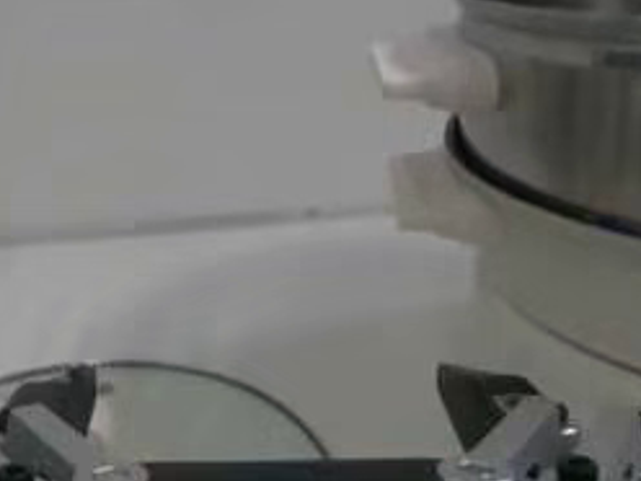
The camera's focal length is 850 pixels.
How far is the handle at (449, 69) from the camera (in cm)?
33.0
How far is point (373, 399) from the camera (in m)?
0.467
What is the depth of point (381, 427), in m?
0.444
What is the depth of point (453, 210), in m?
0.354
